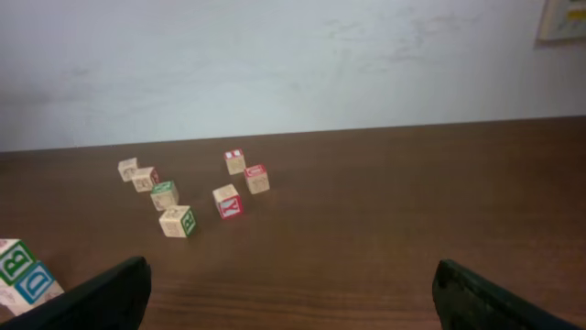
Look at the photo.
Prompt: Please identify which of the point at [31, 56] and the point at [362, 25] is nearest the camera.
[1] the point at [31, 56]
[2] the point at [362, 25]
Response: [2] the point at [362, 25]

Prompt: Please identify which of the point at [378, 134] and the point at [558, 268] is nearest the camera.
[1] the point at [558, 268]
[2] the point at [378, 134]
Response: [1] the point at [558, 268]

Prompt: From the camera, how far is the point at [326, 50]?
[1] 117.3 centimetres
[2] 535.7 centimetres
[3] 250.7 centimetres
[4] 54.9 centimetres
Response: [4] 54.9 centimetres

